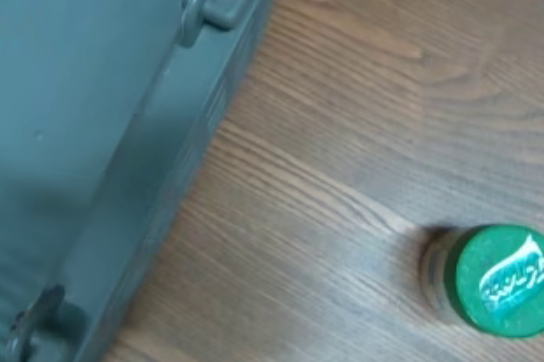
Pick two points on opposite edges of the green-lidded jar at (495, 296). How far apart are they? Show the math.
Actual size ≈ 6.1 cm
Edge pixels: (495, 226), (495, 334)
Size in pixels = 334 - 226 = 108 px
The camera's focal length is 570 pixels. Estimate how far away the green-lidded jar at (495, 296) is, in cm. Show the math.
Distance from the camera = focal length * actual size / size in pixels = 570 * 6.1 / 108 = 32.2 cm
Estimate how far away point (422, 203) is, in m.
0.418
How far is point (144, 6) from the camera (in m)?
0.440
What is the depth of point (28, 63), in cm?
43.3
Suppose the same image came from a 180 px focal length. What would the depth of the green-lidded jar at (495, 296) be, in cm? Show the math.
Distance from the camera = focal length * actual size / size in pixels = 180 * 6.1 / 108 = 10.2 cm
